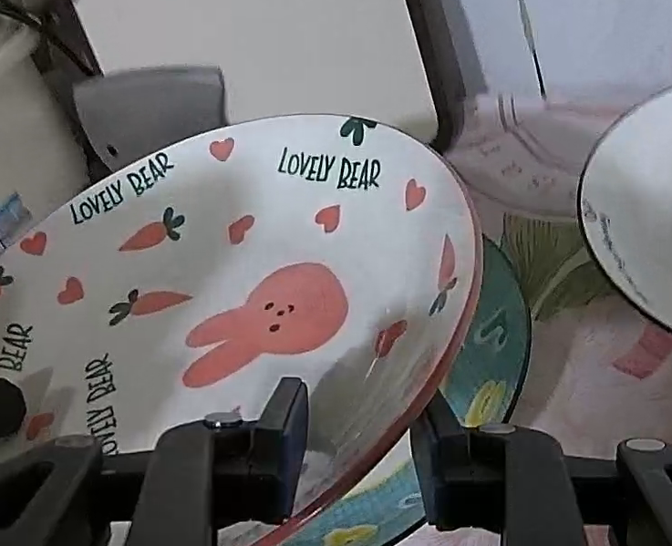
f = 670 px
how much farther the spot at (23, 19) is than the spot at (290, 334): 267 mm.
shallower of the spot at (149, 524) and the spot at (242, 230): The spot at (149, 524).
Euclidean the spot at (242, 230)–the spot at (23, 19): 361 mm.
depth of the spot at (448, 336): 134 mm.
